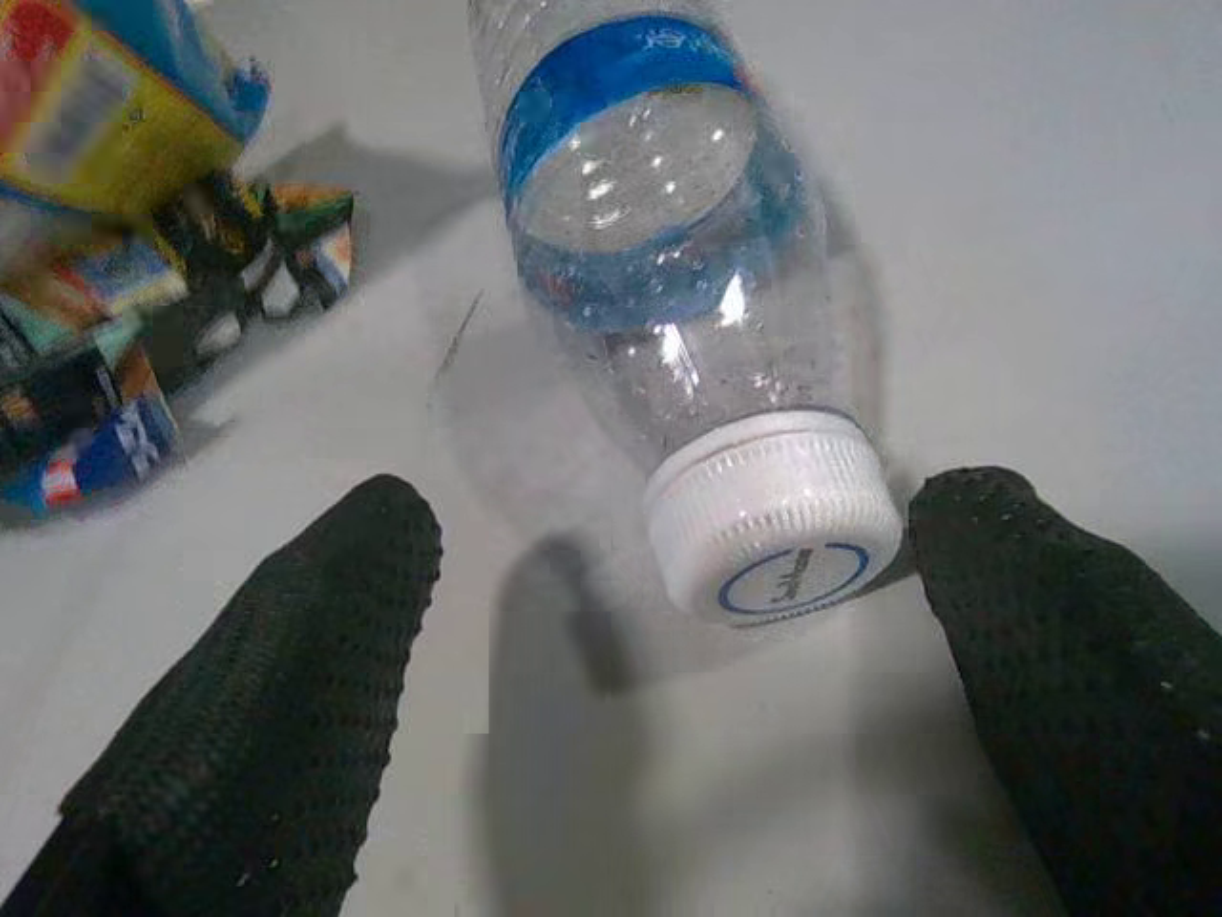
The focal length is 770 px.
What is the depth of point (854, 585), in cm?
9.5
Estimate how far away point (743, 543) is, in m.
0.086
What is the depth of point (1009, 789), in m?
0.078
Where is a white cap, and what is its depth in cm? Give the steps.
Position in the image: (774, 524)
Endpoints: (656, 557), (881, 479)
Span in the image = √((881 - 656)² + (557 - 479)²) = 238 px
Real span ≈ 2.8 cm
Distance from the camera = focal length × real span / span in the image = 770 × 2.8 / 238 = 9.1 cm
